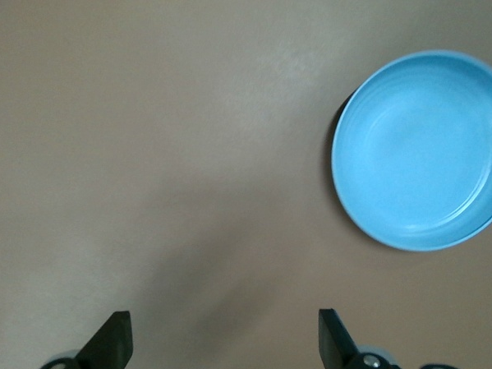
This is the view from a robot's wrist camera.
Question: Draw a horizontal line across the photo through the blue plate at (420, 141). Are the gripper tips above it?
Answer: no

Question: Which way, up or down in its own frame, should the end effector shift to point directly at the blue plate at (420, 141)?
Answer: up

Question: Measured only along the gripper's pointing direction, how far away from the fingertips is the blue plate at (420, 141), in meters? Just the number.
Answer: 0.181

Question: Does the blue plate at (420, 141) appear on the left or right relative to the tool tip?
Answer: right

